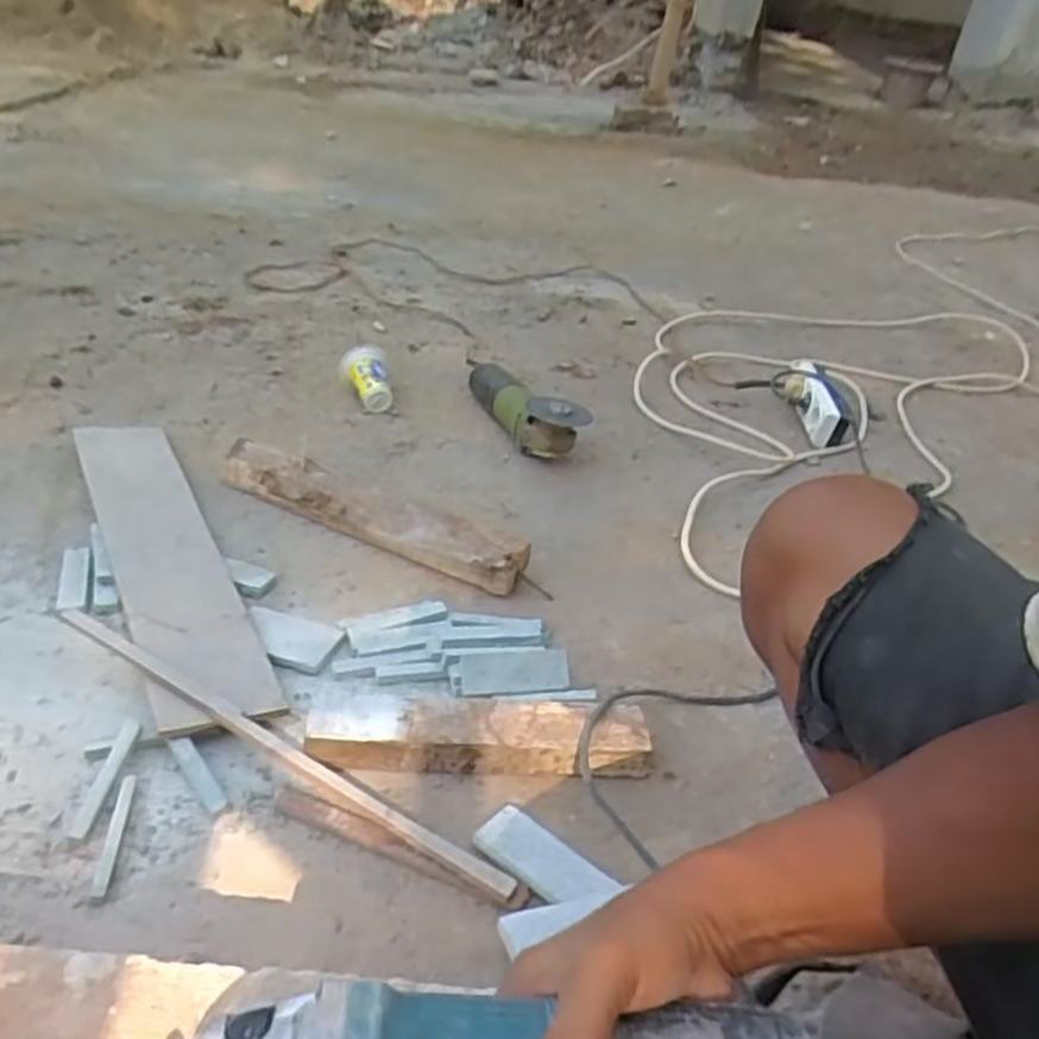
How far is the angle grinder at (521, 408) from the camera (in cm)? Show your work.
Edges: (472, 366), (591, 423)
Real size ≈ 18.4 cm
Apparent size = √((591 − 472)² + (423 − 366)²) = 132 px
Focal length ≈ 860 px
Depth = focal length × real size ÷ apparent size = 860 × 18.4 ÷ 132 = 119.9 cm
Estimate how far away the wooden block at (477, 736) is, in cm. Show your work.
Edges: (306, 728), (653, 747)
Real size ≈ 28.9 cm
Apparent size = √((653 − 306)² + (747 − 728)²) = 348 px
Depth = focal length × real size ÷ apparent size = 860 × 28.9 ÷ 348 = 71.4 cm
